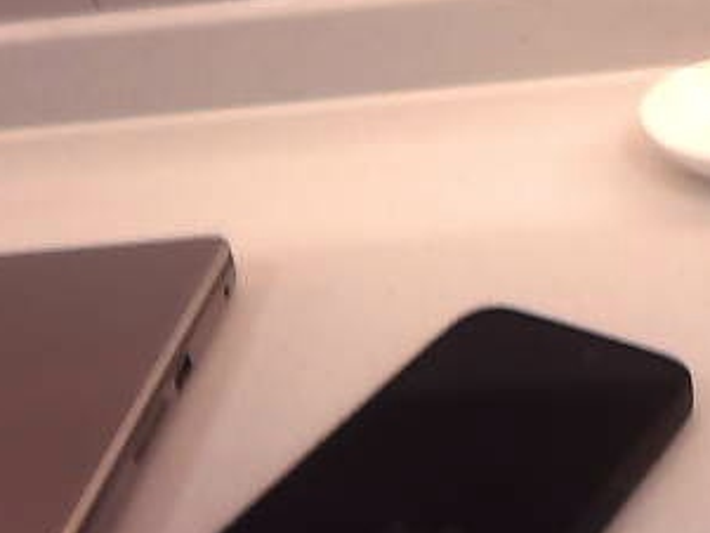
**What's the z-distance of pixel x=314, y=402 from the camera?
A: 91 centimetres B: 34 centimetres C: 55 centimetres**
B

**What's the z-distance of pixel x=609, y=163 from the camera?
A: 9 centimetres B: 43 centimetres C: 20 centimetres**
B

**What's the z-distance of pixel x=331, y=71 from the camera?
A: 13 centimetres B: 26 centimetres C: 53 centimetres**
C

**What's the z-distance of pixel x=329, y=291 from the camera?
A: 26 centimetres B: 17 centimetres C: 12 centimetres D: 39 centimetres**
D

